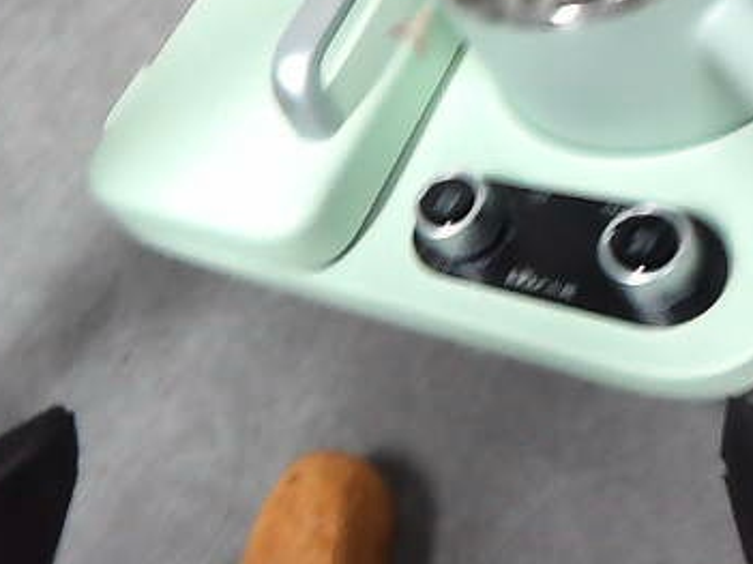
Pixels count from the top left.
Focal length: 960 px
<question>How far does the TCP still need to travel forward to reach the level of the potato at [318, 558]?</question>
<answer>The gripper's remaining advance to be level with the potato at [318, 558] is 18.4 centimetres.</answer>
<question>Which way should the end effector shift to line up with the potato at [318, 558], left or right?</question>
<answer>With the gripper as reference, the potato at [318, 558] sits to the left.</answer>
